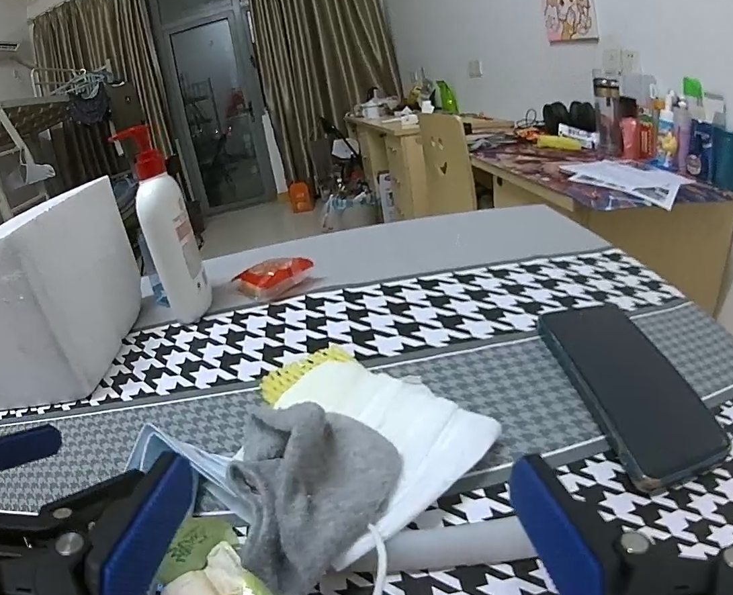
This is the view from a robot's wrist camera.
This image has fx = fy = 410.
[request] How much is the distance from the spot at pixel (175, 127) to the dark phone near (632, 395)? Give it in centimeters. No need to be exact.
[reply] 411
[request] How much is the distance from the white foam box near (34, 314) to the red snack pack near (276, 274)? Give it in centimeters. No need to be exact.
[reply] 23
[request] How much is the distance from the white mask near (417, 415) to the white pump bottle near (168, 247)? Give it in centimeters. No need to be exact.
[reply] 27
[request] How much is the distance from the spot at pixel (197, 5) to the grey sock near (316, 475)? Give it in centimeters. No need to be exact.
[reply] 428
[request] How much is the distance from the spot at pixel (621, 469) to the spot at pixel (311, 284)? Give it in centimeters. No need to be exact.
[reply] 32
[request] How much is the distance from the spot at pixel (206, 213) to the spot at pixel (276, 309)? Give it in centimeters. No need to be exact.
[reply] 388
